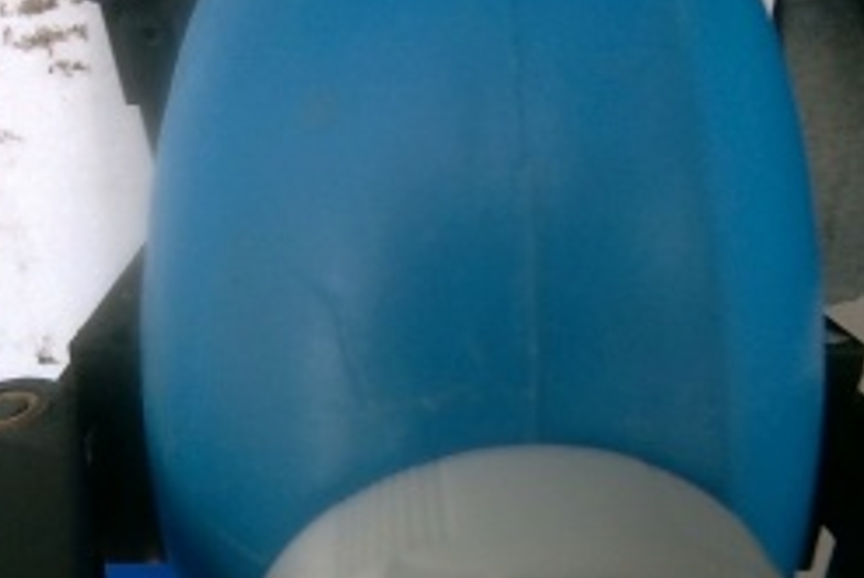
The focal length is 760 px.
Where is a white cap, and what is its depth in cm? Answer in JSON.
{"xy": [540, 565], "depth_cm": 5.3}
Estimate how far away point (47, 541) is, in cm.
6.1
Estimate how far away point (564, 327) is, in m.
0.066
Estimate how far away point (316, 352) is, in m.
0.068
